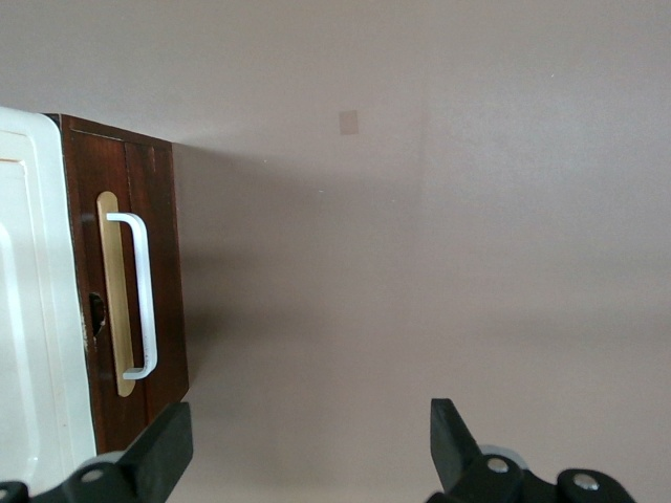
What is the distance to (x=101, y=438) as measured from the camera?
0.378 m

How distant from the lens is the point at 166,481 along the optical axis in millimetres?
124

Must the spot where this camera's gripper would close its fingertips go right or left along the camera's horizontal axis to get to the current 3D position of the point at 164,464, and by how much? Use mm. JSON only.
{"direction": "left", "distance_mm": 41}

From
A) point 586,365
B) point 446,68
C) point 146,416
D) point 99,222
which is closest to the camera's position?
point 99,222

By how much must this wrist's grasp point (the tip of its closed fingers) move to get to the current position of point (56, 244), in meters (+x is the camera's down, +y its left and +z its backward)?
(-0.062, 0.215, -0.161)

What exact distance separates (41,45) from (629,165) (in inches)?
29.59

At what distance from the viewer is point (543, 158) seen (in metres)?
0.513

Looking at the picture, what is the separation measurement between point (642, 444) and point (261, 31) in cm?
77.0

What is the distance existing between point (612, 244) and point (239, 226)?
49.4 centimetres

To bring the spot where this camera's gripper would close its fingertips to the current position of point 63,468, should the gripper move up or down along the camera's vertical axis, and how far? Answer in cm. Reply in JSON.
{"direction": "down", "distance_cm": 12.3}

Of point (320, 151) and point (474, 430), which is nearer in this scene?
point (320, 151)

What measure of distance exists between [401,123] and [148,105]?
321 mm

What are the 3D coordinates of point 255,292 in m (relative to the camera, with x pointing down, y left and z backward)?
(0.049, 0.114, -0.557)

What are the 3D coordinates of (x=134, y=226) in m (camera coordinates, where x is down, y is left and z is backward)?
(-0.029, 0.196, -0.389)

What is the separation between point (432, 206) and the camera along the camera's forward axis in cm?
52.9

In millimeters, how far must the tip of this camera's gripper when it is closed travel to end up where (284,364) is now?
430

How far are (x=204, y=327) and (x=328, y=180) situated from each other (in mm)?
267

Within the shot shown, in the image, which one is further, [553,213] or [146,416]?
[553,213]

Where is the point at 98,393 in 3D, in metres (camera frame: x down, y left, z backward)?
(0.126, 0.223, -0.374)

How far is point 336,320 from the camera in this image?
56.2cm

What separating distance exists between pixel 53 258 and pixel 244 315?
0.273 meters

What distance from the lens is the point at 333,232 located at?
0.539 m

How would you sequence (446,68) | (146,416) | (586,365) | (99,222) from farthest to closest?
(586,365)
(446,68)
(146,416)
(99,222)

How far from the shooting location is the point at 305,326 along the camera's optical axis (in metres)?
0.565

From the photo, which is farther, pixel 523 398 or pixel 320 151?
pixel 523 398

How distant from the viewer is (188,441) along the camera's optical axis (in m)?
0.144

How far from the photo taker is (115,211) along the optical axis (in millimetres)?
398
